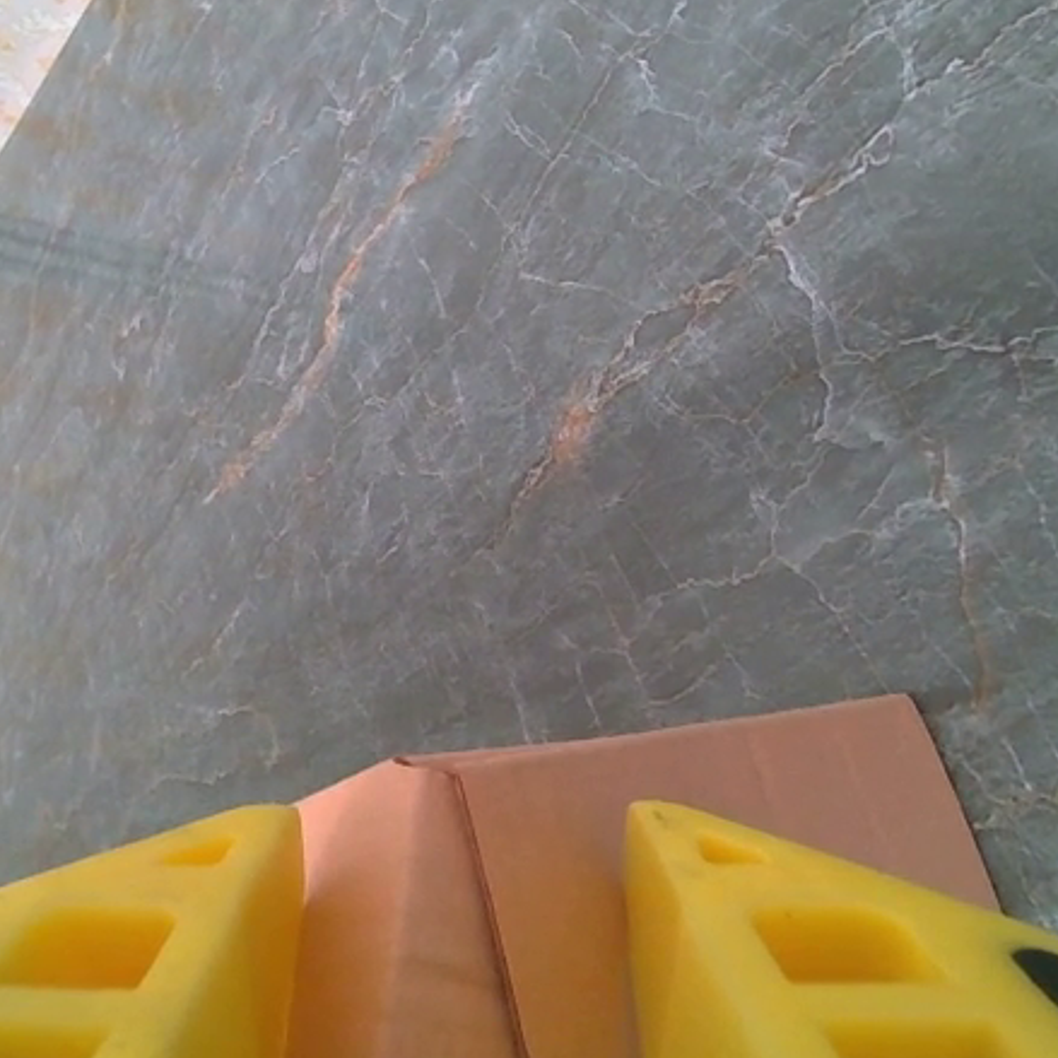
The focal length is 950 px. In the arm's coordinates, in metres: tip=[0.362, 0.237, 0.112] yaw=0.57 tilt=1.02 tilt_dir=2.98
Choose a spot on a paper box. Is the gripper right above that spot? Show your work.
Paper box: pixel (461, 953)
Where the gripper would land: (466, 847)
Error right in the image ≈ 0.006 m
Error up in the image ≈ -0.007 m
Image right, in the arm's axes = (cos(yaw), sin(yaw)) = (cos(0.57), sin(0.57)) = (0.842, 0.540)
Image up, in the arm's axes = (-sin(yaw), cos(yaw)) = (-0.540, 0.842)
Move = error right × image right + error up × image up = 0.006 × (0.842, 0.540) + (-0.007) × (-0.540, 0.842) = (0.009, -0.003) m
Target = tip + move = (0.362, 0.237) + (0.009, -0.003) = (0.371, 0.234) m
Length of the move = √(0.009² + (-0.003)²) = 0.009 m
Lined up (within 0.02 m)? 0.009 < 0.02, so yes
